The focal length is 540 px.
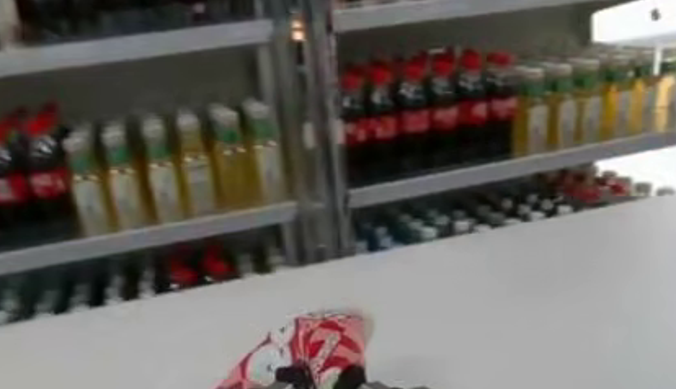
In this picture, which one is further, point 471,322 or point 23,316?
point 23,316

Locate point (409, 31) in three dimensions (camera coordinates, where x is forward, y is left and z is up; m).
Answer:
(1.491, -0.183, 0.425)

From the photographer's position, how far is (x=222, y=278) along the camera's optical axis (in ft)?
3.65

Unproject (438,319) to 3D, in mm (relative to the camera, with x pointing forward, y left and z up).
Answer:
(459, -84, -106)

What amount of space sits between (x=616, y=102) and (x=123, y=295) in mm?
1200

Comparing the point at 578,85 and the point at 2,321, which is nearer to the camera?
the point at 2,321

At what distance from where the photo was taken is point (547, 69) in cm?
129.9

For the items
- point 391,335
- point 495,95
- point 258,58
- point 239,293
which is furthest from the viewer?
point 258,58

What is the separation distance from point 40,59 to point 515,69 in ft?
3.31

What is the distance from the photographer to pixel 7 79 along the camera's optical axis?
3.944 feet

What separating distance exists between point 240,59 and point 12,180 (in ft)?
2.12

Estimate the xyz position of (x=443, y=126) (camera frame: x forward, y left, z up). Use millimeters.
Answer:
(1213, -224, 143)

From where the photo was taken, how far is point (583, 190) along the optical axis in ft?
4.60

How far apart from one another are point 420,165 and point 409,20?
0.30 meters

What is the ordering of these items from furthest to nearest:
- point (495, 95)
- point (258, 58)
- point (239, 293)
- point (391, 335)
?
1. point (258, 58)
2. point (495, 95)
3. point (239, 293)
4. point (391, 335)

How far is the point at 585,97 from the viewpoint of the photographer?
1.31 m

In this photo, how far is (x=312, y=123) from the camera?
3.282ft

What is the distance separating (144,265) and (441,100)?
77.4 centimetres

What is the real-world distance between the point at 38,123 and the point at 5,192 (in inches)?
5.79

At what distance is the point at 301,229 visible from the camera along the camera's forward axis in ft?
3.73

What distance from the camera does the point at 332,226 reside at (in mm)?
1046

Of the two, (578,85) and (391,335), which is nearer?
(391,335)

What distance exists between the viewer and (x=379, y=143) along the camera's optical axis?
118.0 centimetres
